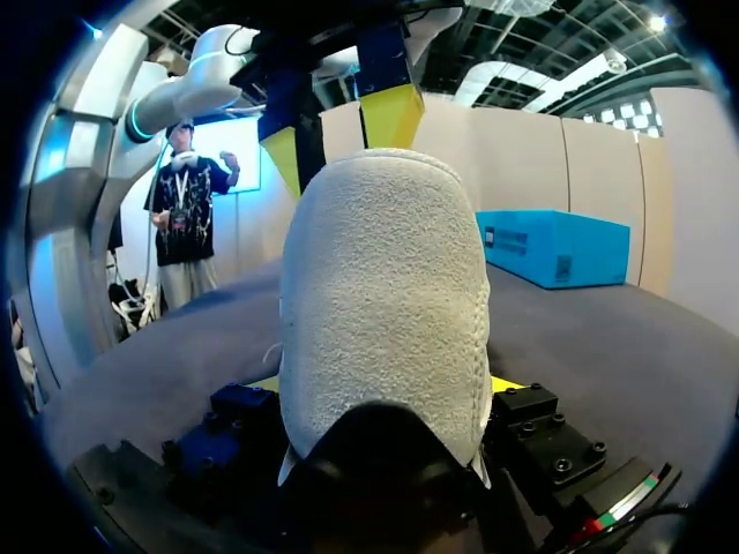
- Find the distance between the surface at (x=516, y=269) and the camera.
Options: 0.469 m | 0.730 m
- 0.469 m
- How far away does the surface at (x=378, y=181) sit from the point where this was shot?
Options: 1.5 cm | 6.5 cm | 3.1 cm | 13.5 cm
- 6.5 cm
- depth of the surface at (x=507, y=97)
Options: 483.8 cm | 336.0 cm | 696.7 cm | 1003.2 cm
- 336.0 cm
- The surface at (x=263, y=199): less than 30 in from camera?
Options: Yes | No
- No
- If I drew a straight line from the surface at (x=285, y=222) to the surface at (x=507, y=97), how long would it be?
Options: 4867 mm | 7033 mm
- 4867 mm
